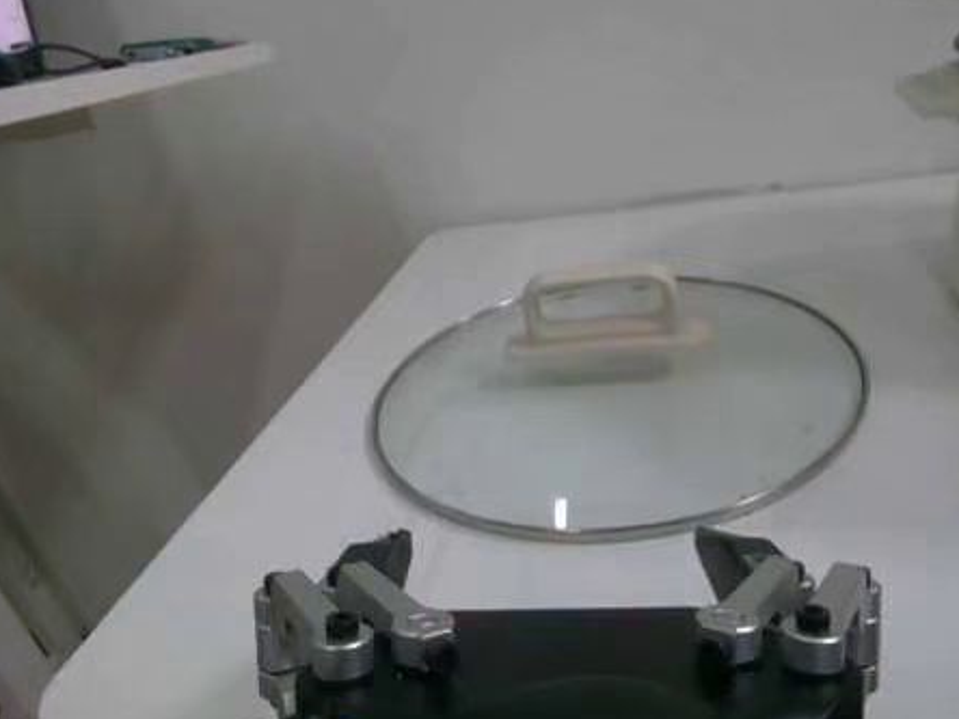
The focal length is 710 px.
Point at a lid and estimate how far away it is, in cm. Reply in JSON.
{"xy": [620, 407], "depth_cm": 39.3}
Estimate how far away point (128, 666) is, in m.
0.286
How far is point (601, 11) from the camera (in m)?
0.647
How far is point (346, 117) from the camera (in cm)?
73.1
